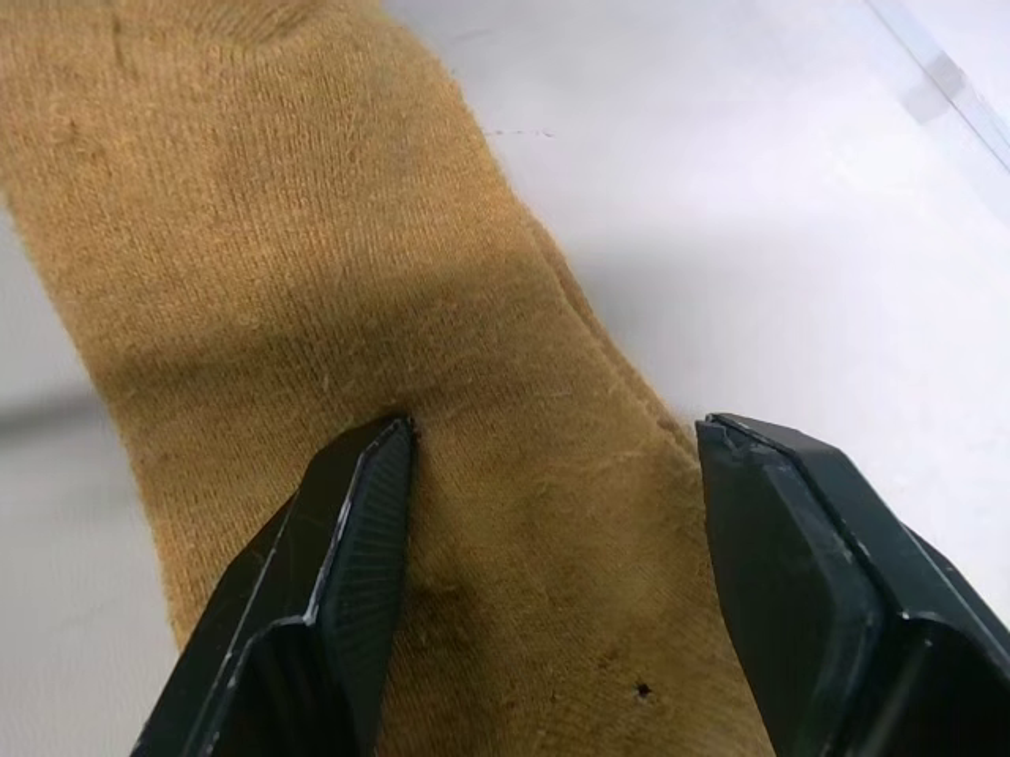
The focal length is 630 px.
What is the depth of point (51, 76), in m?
0.094
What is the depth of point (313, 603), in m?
0.061
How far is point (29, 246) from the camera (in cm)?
9.0
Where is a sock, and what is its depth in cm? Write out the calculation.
Pixel: (286, 251)
Edge pixels: (136, 476), (585, 302)
Size in pixels = √((585 - 136)² + (476 - 302)²) = 482 px
True size ≈ 7.7 cm
Depth = focal length · true size / size in pixels = 630 · 7.7 / 482 = 10.1 cm
